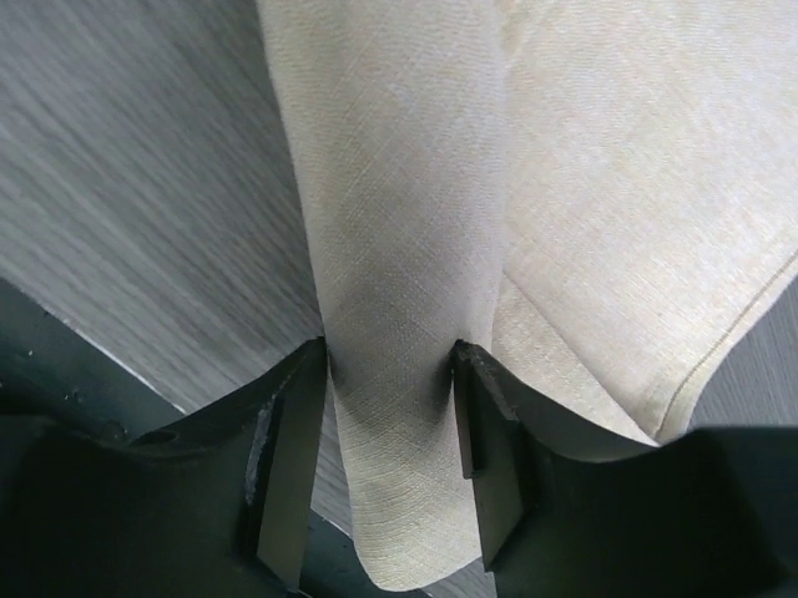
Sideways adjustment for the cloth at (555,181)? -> Right by 5.3 centimetres.
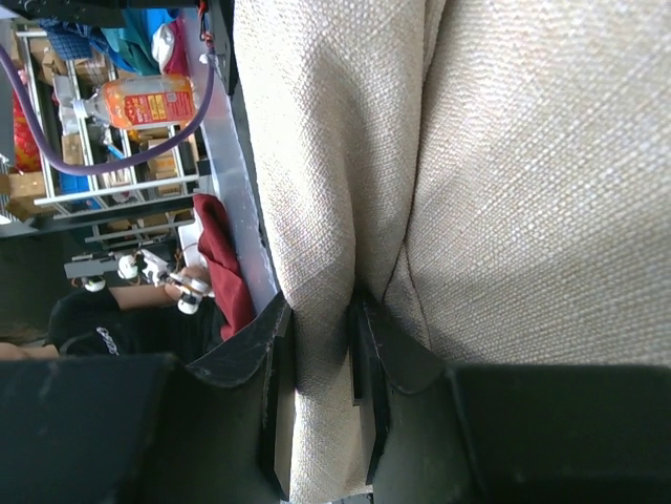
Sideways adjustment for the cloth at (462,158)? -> Right by 3.1 centimetres.
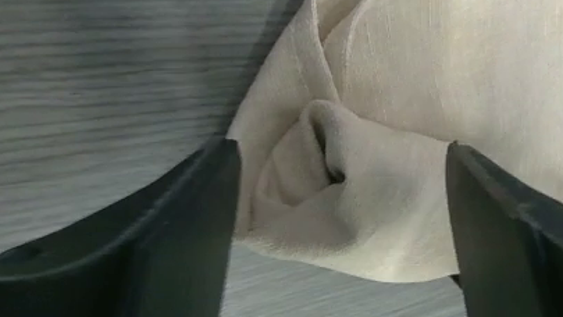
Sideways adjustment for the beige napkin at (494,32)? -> Right by 6.0 centimetres.
